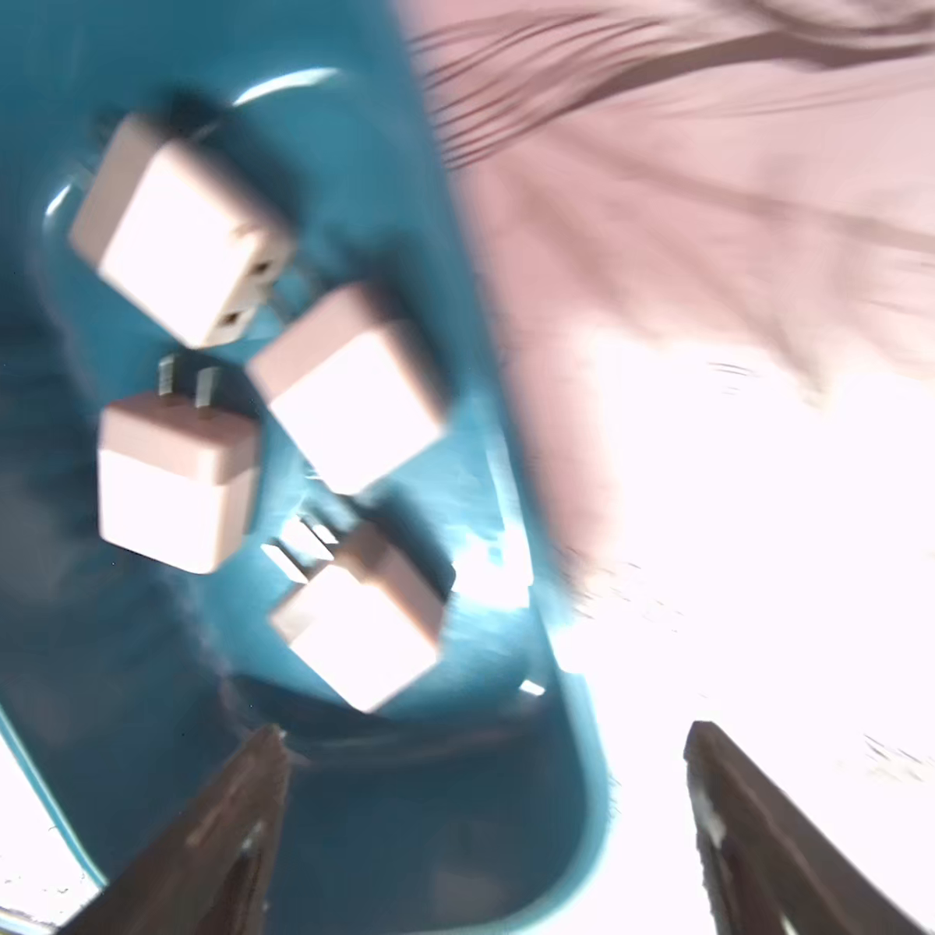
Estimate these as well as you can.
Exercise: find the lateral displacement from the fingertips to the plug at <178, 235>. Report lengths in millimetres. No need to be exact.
left by 86 mm
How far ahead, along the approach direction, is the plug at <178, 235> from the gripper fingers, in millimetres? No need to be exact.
92 mm
